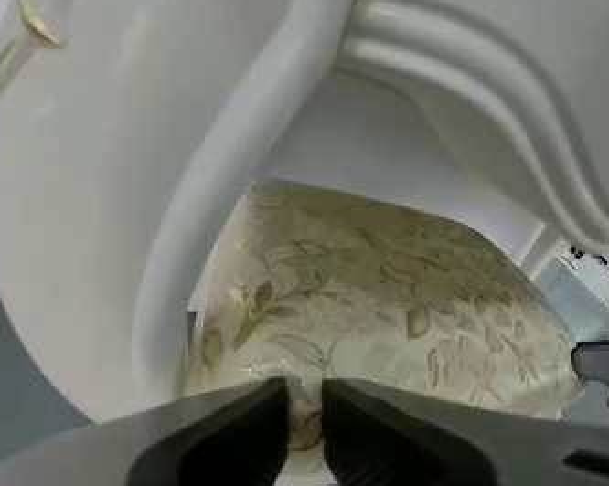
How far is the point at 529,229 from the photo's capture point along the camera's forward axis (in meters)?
0.732

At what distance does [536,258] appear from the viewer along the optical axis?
0.710m

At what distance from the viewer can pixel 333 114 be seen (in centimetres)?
47.4

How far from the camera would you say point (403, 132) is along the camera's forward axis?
1.681 feet

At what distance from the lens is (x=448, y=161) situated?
1.855ft

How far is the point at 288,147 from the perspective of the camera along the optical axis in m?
0.501

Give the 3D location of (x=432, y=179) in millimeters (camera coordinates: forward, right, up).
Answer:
(589, 290, 145)

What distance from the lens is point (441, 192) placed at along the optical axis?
2.011 feet

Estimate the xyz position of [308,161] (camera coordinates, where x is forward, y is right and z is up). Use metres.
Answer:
(0.524, 0.007, 0.158)

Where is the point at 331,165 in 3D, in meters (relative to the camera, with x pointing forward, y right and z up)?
(0.536, 0.054, 0.154)

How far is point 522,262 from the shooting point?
29.99 inches

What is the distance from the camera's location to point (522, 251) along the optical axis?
2.500 feet
